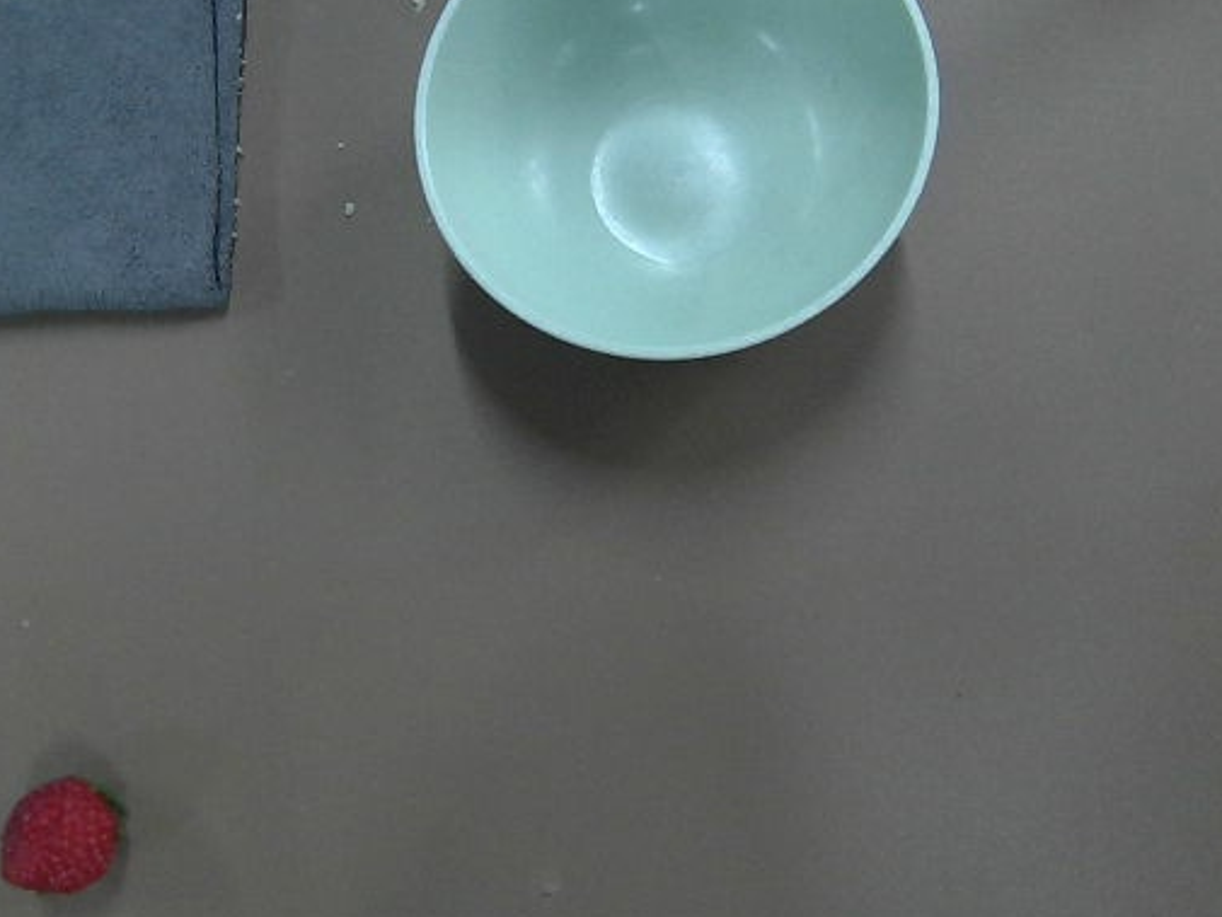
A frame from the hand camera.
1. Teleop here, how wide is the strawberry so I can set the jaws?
3.1 centimeters
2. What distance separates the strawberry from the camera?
31.5 centimeters
